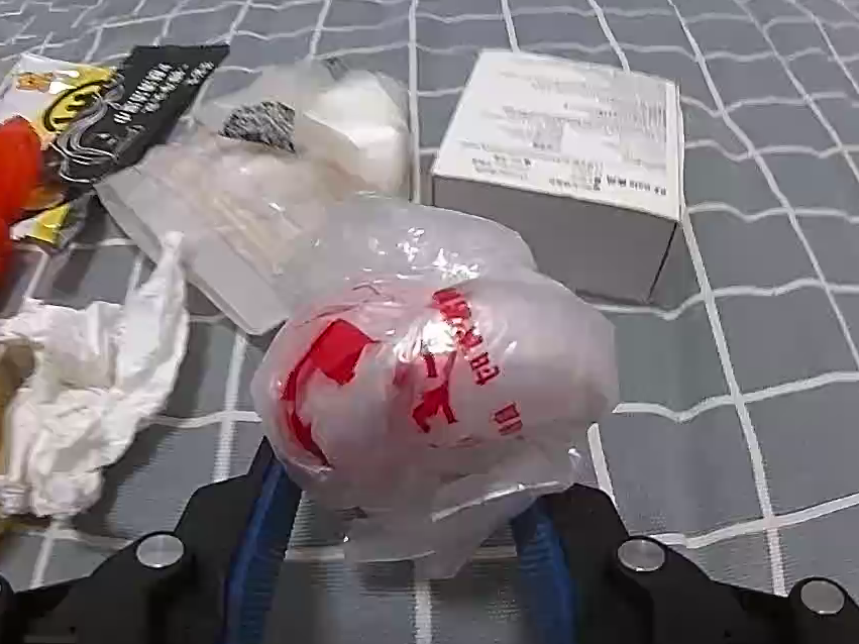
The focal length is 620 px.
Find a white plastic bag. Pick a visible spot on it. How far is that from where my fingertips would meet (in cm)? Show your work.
Where the fingertips would meet: pixel (412, 455), depth ≈ 12.9 cm
White plastic bag: pixel (433, 384), depth ≈ 8.1 cm
Ahead = object depth - fingertip depth = 8.1 - 12.9 = -4.8 cm
Right of the fingertips ≈ 0.2 cm
Down from the fingertips ≈ -2.3 cm
Total distance = sqrt(ahead^2 + right^2 + down^2) = sqrt((-4.8)^2 + 0.2^2 + (-2.3)^2) = 5.3 cm
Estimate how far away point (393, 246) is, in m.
0.108
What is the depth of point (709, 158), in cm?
22.3
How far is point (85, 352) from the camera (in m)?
0.147
